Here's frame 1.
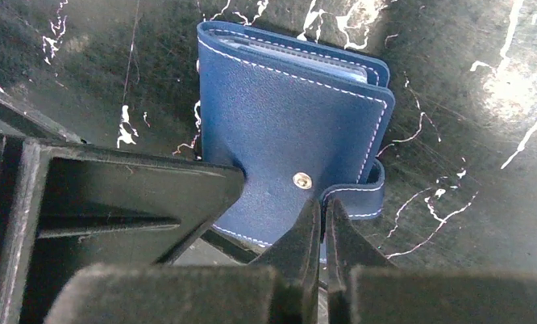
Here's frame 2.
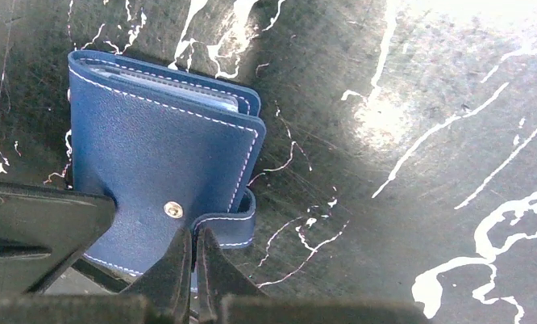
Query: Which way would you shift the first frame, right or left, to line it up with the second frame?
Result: left
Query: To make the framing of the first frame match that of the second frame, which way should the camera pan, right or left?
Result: right
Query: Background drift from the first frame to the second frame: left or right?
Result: left
